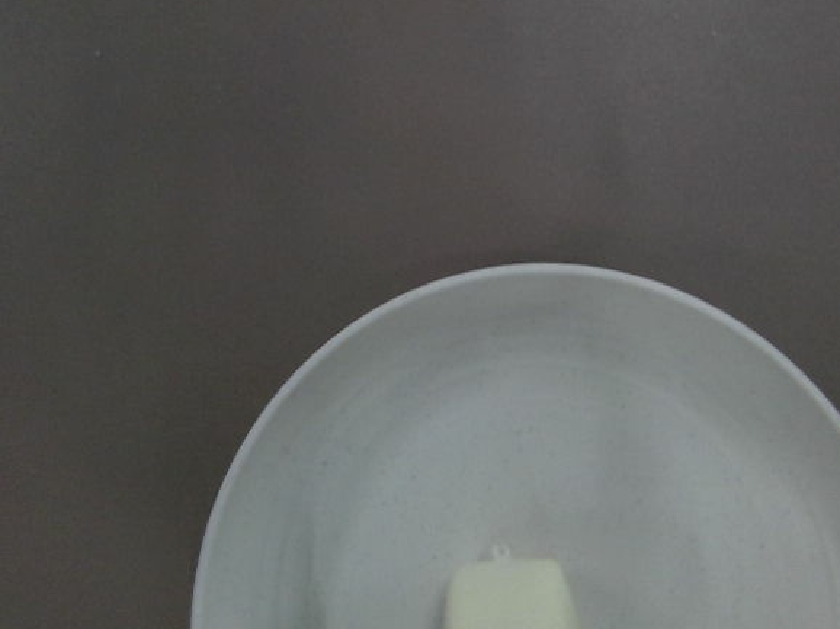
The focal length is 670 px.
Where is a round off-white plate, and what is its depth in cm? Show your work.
Position in the image: (576, 414)
Edges: (556, 265), (556, 557)
Apparent span = 557 - 265 = 292 px
Actual span ≈ 9.0 cm
Distance = focal length × actual span / apparent span = 670 × 9.0 / 292 = 20.7 cm
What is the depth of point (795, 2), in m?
0.237
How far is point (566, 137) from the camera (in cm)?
23.3
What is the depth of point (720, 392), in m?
0.200
